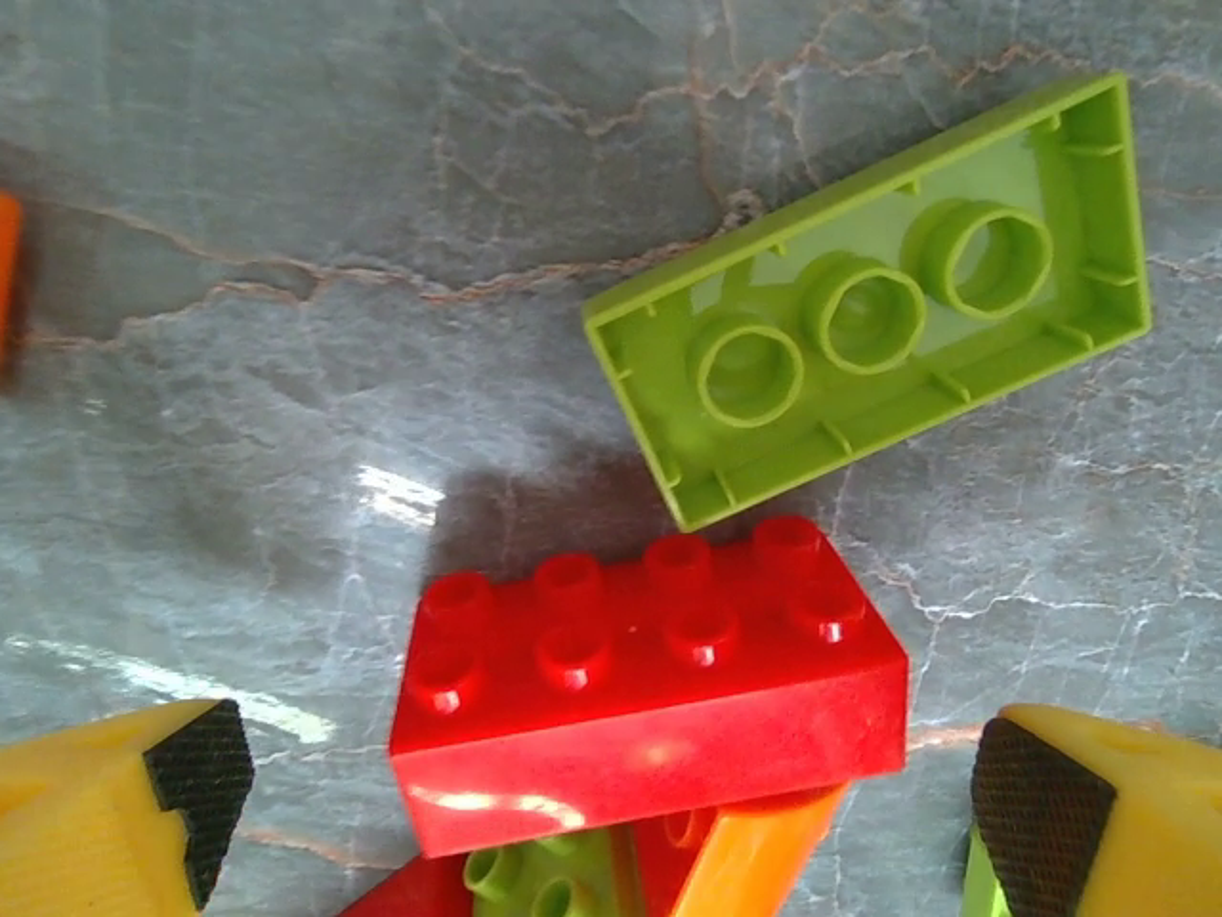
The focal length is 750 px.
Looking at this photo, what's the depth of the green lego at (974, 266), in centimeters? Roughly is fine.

approximately 9 cm

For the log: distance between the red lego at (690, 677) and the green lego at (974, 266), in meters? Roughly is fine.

approximately 0.06 m

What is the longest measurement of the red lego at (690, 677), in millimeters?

approximately 62 mm

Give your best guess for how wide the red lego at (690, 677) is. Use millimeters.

approximately 34 mm

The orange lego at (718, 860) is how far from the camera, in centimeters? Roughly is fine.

approximately 10 cm

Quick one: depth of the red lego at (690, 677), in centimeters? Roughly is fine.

approximately 9 cm

